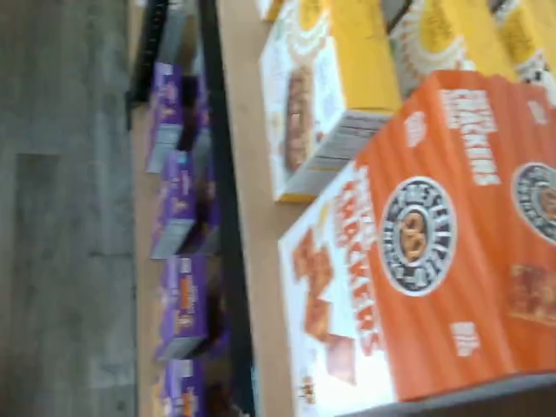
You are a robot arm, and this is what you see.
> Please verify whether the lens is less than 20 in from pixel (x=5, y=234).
no
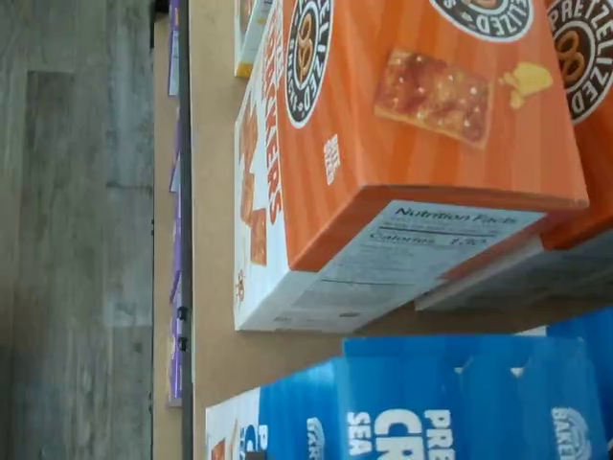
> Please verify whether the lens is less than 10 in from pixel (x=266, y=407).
yes
